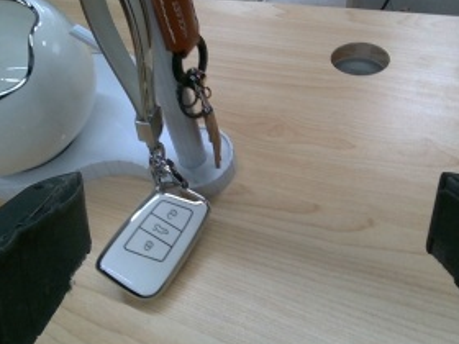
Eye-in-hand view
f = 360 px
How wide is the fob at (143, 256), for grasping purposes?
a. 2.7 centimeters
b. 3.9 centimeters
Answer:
b
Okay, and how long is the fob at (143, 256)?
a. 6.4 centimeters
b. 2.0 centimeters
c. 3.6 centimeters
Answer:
a
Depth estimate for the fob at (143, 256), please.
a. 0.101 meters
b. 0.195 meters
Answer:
b
